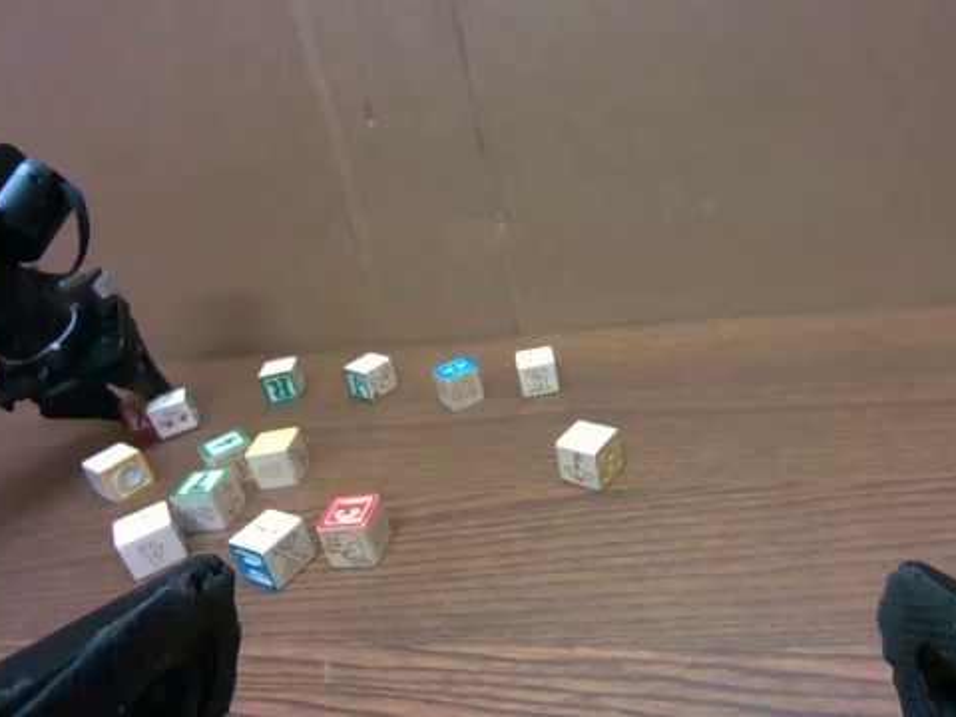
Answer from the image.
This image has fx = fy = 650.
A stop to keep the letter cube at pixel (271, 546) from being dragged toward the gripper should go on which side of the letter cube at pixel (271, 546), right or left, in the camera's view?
Right
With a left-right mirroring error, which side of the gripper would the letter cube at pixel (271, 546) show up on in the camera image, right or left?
Right
